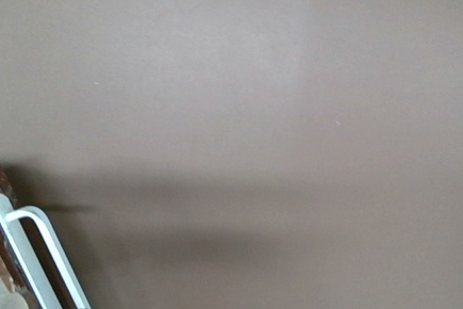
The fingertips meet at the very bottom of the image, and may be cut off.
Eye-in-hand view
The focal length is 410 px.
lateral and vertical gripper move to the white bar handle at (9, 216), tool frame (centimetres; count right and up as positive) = -21, -4
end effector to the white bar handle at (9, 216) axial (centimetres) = 24
